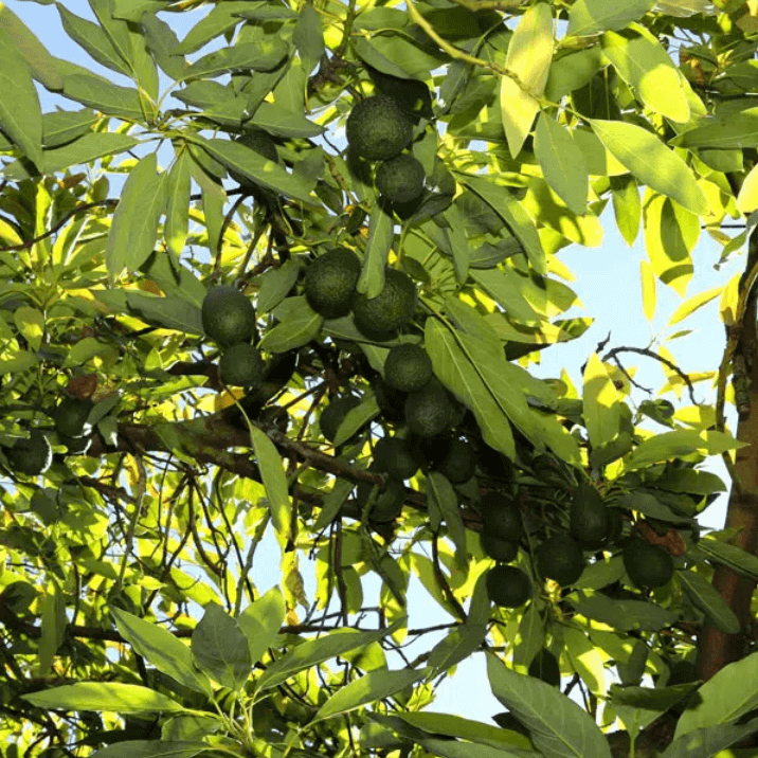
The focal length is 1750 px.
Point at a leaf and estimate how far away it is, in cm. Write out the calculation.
Location: (104, 699)
Endpoints: (21, 697), (180, 705)
Apparent size = √((180 − 21)² + (705 − 697)²) = 159 px
True size ≈ 16.2 cm
Depth = focal length × true size ÷ apparent size = 1750 × 16.2 ÷ 159 = 178.3 cm
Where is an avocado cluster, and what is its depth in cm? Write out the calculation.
Location: (386, 146)
Endpoints: (366, 98), (410, 201)
Apparent size = √((410 − 366)² + (201 − 98)²) = 112 px
True size ≈ 12.2 cm
Depth = focal length × true size ÷ apparent size = 1750 × 12.2 ÷ 112 = 190.6 cm
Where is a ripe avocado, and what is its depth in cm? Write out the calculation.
Location: (589, 518)
Endpoints: (583, 480), (593, 549)
Apparent size = √((593 − 583)² + (549 − 480)²) = 70 px
True size ≈ 9.7 cm
Depth = focal length × true size ÷ apparent size = 1750 × 9.7 ÷ 70 = 242.5 cm
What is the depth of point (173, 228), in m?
2.052
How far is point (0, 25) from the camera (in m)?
1.706
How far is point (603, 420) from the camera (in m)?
2.463
